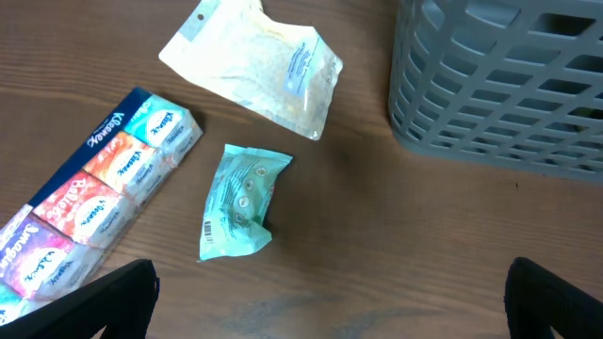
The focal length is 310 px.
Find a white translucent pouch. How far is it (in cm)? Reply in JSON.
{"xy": [260, 60], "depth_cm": 38.2}
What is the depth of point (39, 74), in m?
0.409
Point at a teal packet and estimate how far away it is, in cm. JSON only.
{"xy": [236, 236], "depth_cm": 28.4}
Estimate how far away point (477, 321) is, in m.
0.292
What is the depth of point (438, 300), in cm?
30.0
